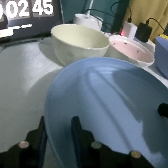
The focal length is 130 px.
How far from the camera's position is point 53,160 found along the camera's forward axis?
0.435 ft

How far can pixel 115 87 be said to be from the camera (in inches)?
7.59

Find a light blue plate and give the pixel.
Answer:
(113, 110)

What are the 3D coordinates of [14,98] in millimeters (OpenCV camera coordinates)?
(-106, 22, 181)

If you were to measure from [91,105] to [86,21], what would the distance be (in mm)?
276

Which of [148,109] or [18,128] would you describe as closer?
[18,128]

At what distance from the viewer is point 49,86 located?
217 millimetres

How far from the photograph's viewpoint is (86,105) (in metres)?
0.156

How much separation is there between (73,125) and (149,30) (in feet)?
1.500

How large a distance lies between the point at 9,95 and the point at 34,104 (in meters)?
0.046

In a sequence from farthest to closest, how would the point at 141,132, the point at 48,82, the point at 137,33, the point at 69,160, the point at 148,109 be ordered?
1. the point at 137,33
2. the point at 48,82
3. the point at 148,109
4. the point at 141,132
5. the point at 69,160

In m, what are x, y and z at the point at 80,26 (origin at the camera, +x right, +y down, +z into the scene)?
(-0.003, -0.136, 0.289)

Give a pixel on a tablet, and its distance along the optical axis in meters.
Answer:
(15, 12), 0.252 meters

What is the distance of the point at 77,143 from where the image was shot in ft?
0.276

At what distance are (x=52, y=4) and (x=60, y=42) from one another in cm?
17.9

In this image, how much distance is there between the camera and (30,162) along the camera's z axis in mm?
62

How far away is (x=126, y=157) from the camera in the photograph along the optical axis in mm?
72

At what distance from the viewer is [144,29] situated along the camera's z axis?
41.0 cm

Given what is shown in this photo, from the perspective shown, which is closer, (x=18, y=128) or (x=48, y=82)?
(x=18, y=128)
